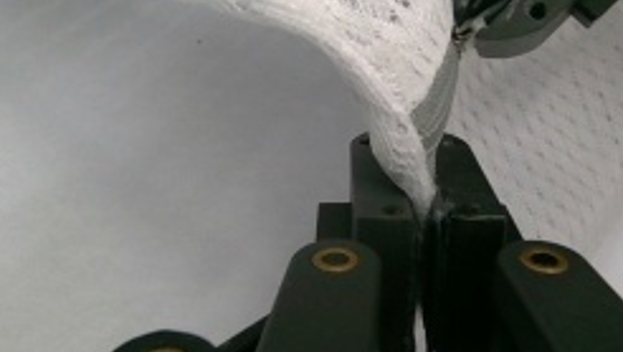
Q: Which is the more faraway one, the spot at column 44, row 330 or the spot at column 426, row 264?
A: The spot at column 44, row 330.
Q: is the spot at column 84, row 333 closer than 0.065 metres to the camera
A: No.
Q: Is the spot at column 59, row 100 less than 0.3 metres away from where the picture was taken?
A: Yes.
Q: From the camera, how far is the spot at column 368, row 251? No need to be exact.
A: About 0.07 metres.
